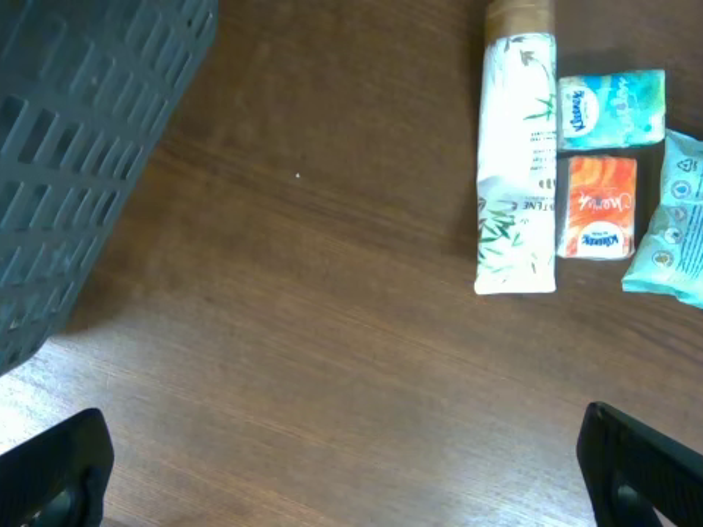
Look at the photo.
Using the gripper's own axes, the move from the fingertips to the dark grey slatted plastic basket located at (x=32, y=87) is 13.3 centimeters to the left, 5.2 centimeters up and 14.0 centimeters forward.
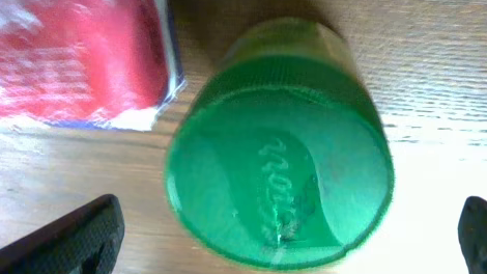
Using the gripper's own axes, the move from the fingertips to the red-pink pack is 7.0 centimeters to the left, 3.6 centimeters up and 3.1 centimeters forward.
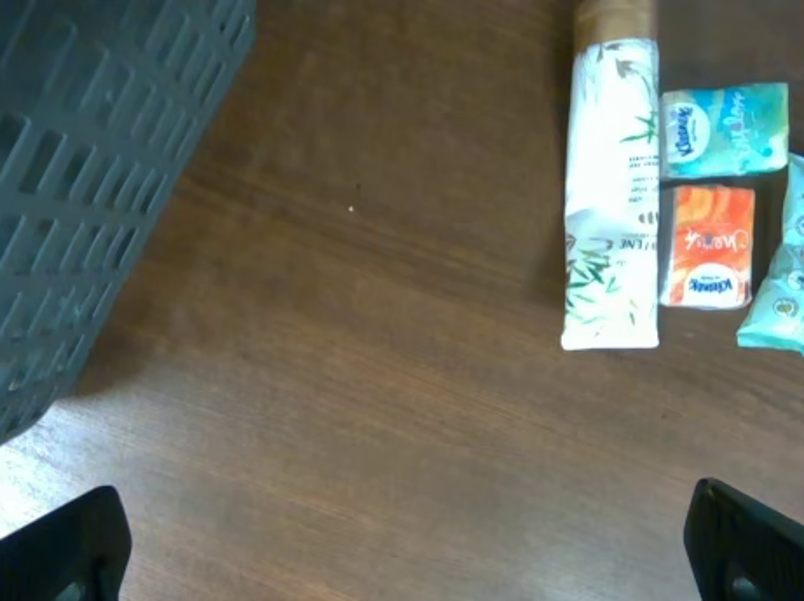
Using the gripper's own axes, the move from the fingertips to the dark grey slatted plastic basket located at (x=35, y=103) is 13.3 centimeters to the left, 5.2 centimeters up and 13.9 centimeters forward.
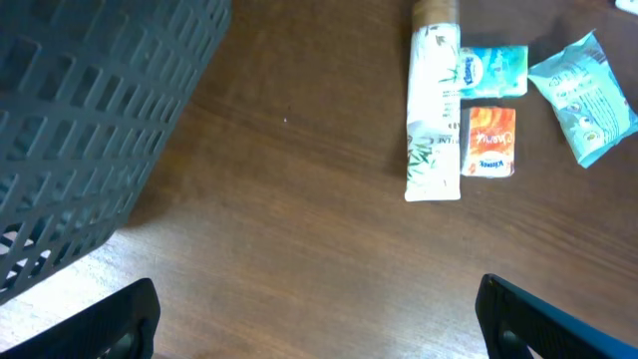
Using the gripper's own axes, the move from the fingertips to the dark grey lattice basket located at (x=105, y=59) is 13.3 centimeters to the left, 5.2 centimeters up and 14.0 centimeters forward.
